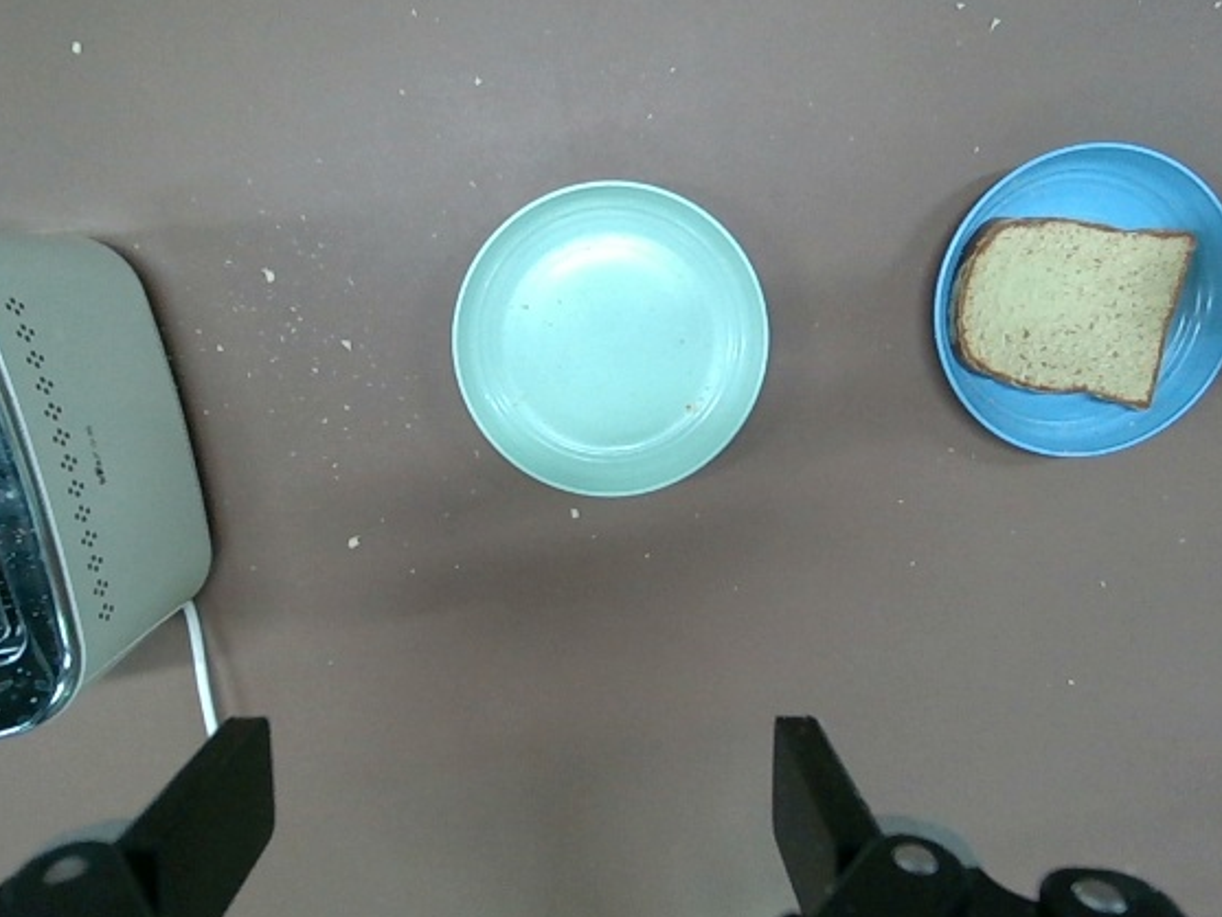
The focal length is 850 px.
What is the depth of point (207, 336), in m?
0.55
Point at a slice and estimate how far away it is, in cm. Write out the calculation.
Position in the image: (1062, 303)
Opposite edges: (958, 284), (1170, 321)
Size in the image = √((1170 − 958)² + (321 − 284)²) = 215 px
True size ≈ 13.6 cm
Depth = focal length × true size / size in the image = 850 × 13.6 / 215 = 53.8 cm
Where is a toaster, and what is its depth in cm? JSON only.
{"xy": [38, 518], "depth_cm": 38.9}
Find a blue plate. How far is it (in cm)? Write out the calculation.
Position in the image: (1122, 185)
Opposite edges: (1089, 143), (1089, 455)
Size in the image = 455 − 143 = 312 px
True size ≈ 19.8 cm
Depth = focal length × true size / size in the image = 850 × 19.8 / 312 = 53.9 cm
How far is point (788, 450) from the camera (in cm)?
57.0
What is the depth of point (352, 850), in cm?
61.5
